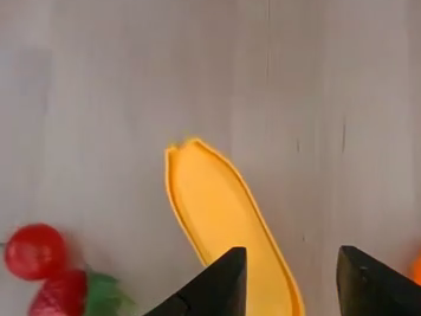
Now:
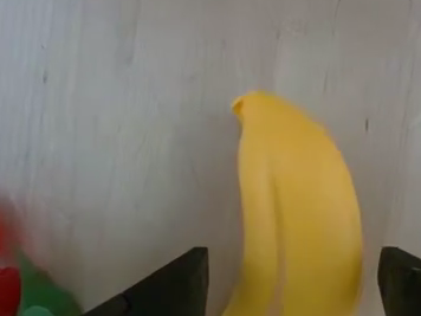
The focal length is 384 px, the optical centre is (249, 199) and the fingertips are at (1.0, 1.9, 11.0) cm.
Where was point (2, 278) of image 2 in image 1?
[72, 275]
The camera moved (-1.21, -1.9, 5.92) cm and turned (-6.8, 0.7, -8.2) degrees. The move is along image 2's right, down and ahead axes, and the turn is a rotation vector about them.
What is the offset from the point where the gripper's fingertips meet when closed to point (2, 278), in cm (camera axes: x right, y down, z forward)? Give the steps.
Match in image 1: (72, 275)
Lens distortion: small
With the camera's turn undone = (72, 275) rotated by (6.8, -0.7, 8.2) degrees = (63, 203)
Disparity in y = 203 − 278 = -75 px
Pixels from centre = 203 − 199 = 4 px
Depth = (focal length × move down − pixels from centre × move ahead) / disparity = (384 × (-1.9) − 4 × 5.92) / (-75) = (-729.6 − 23.68) / (-75) = -753.28 / (-75) = 10.0 cm
Right of the camera = (x − centre x) × depth / focal length = (2 − 249) × 10.0 / 384 = -6.4 cm
Down from the camera = (y − centre y) × depth / focal length = (278 − 199) × 10.0 / 384 = 2.1 cm
Offset = (right, down, depth) − fingertips = (-6.4, 2.1, 10.0) − (1.0, 1.9, 11.0) = (-7.4, 0.2, -1.0) cm
Is that point where the fingertips would close? no
